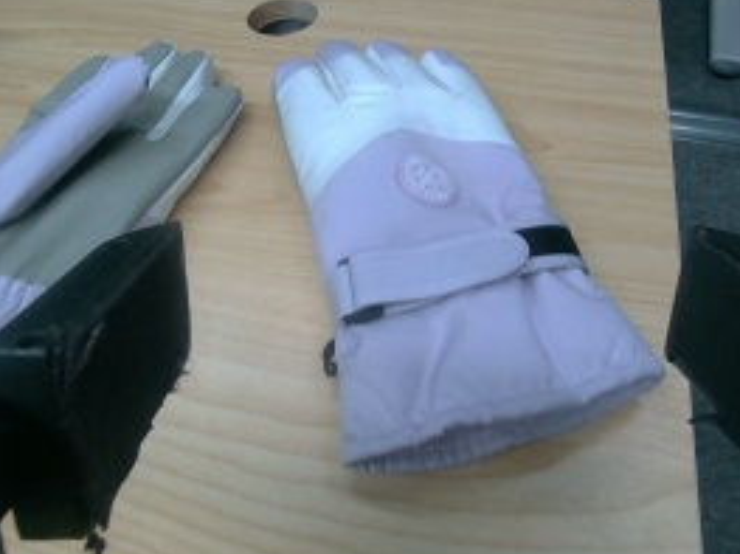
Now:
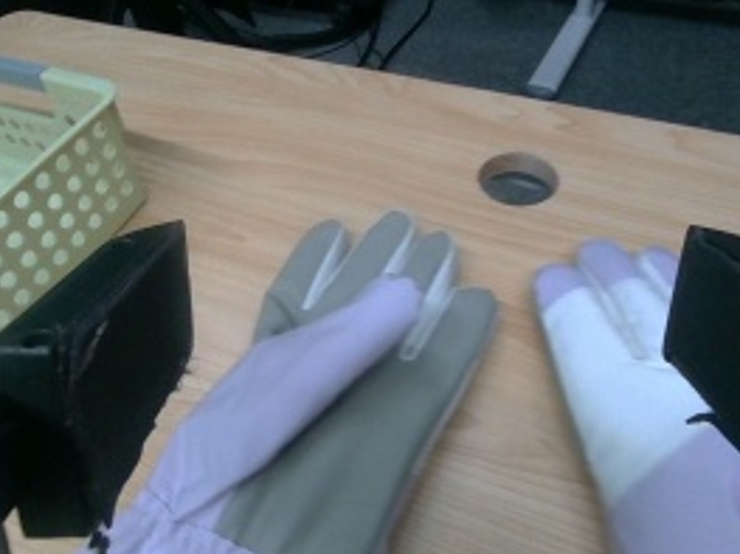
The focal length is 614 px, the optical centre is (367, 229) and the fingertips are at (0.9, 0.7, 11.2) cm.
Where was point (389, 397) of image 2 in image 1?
[132, 165]
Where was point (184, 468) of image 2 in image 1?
out of view
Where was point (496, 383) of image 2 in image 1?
[243, 159]
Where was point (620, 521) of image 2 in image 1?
[314, 216]
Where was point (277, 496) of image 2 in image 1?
[22, 240]
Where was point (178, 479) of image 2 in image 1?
out of view
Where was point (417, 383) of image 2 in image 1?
[159, 153]
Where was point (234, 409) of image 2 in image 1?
out of view
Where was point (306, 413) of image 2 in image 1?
[41, 171]
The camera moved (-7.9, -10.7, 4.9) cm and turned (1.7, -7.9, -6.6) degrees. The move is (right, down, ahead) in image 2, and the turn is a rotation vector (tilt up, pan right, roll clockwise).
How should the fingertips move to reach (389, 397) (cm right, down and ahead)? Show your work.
Match in image 1: (132, 165)
Lens distortion: small
With the camera's turn undone = (132, 165) rotated by (-1.7, 7.9, 6.6) degrees = (233, 165)
Shift in y = 165 - 397 = -232 px
Pixels from centre = 165 - 229 = -64 px
Depth = (focal length · move down - pixels from centre · move ahead) / shift = (614 · (-10.7) - (-64) · 4.9) / (-232) = (-6569.8 - (-313.6)) / (-232) = -6256.2 / (-232) = 27.0 cm
Right of the camera = (x - centre x) · depth / focal length = (389 - 367) · 27.0 / 614 = 1.0 cm
Down from the camera = (y - centre y) · depth / focal length = (397 - 229) · 27.0 / 614 = 7.4 cm
Offset = (right, down, depth) - fingertips = (1.0, 7.4, 27.0) - (0.9, 0.7, 11.2) = (0.1, 6.7, 15.8) cm
Would closing now pinch that exact spot? no
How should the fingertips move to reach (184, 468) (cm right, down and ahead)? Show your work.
Match in image 1: out of view, so can't triangulate
Depth by eye ≈ 24.4 cm
Right of the camera = (x - centre x) · depth / focal length = (184 - 367) · 24.4 / 614 = -7.3 cm
Down from the camera = (y - centre y) · depth / focal length = (468 - 229) · 24.4 / 614 = 9.5 cm
Offset = (right, down, depth) - fingertips = (-7.3, 9.5, 24.4) - (0.9, 0.7, 11.2) = (-8.2, 8.8, 13.2) cm
Would closing now pinch that exact spot? no
